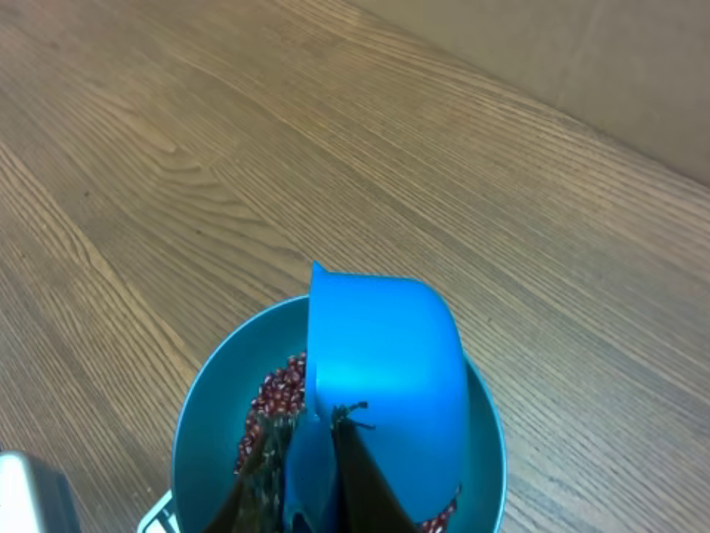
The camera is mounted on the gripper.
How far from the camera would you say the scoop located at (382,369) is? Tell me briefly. The scoop located at (382,369) appears at a camera distance of 11 cm.
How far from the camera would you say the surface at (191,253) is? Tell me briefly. The surface at (191,253) appears at a camera distance of 42 cm.
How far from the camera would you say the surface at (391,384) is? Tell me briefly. The surface at (391,384) appears at a camera distance of 11 cm.
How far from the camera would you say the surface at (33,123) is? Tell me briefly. The surface at (33,123) appears at a camera distance of 51 cm.
